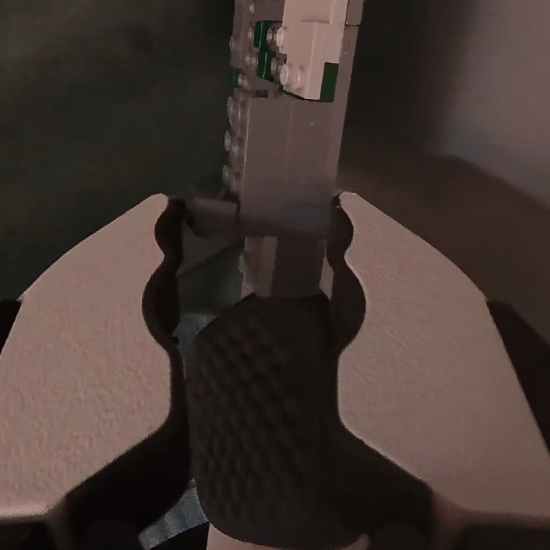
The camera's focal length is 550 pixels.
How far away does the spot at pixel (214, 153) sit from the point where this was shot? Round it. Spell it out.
twelve inches

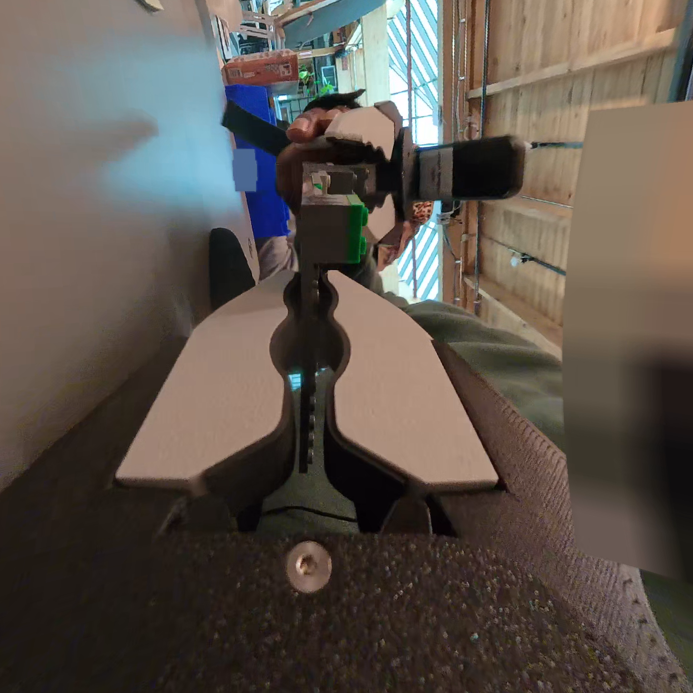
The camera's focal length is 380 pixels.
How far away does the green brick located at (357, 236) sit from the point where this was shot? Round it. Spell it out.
four inches

